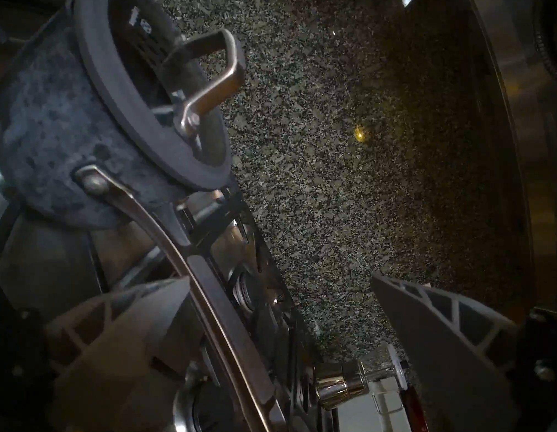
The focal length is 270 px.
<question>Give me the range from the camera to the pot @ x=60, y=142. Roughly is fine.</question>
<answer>11 cm</answer>
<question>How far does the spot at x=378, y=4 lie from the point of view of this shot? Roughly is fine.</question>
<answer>47 cm</answer>
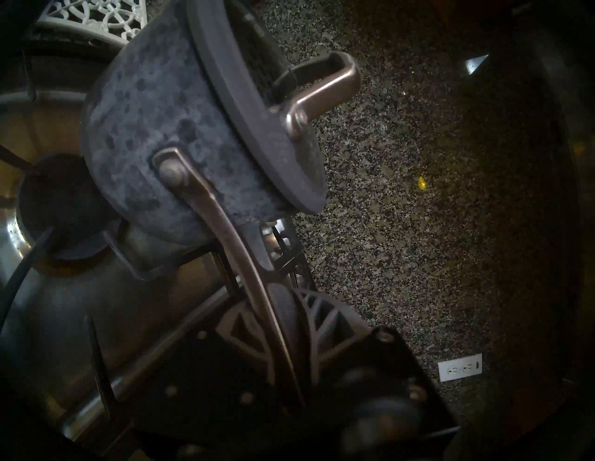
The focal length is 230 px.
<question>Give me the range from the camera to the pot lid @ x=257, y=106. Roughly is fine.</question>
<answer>8 cm</answer>
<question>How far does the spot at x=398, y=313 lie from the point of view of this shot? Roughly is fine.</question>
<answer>50 cm</answer>
